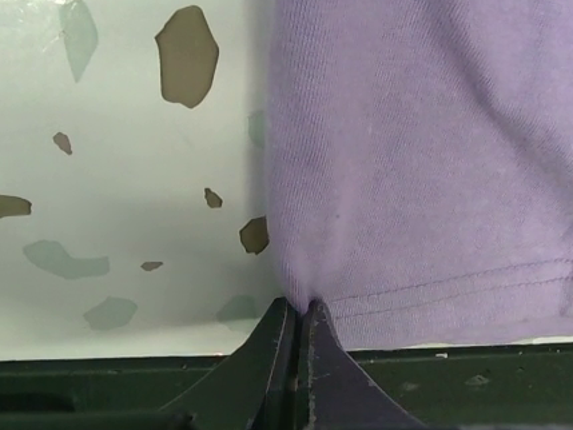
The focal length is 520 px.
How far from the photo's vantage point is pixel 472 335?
0.561 feet

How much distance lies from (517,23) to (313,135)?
54 mm

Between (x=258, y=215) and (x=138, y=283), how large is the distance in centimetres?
3.7

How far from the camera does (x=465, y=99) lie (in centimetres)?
12.6

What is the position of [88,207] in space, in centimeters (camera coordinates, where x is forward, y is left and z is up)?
(12.5, 4.6, 0.2)

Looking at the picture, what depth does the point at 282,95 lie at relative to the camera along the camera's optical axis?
0.383 ft

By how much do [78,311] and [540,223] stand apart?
5.22 inches

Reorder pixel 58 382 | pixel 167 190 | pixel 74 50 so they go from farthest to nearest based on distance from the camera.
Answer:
1. pixel 58 382
2. pixel 167 190
3. pixel 74 50

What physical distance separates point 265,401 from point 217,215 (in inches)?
2.41

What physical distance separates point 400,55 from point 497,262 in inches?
2.89

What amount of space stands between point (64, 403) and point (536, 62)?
0.161 meters

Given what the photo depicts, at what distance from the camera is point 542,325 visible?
6.87 inches

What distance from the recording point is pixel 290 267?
140 millimetres

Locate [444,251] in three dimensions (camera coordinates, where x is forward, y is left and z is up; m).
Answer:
(0.149, -0.046, -0.011)

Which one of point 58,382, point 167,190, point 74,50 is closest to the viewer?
point 74,50

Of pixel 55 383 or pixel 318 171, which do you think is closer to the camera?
pixel 318 171

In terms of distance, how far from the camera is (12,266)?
0.131 m

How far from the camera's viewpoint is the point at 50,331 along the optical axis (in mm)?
144

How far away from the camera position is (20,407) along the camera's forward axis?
0.152 meters

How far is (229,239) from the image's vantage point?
5.35 inches

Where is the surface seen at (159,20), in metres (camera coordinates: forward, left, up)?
(0.103, 0.024, 0.038)

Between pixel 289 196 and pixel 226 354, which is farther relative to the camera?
pixel 226 354
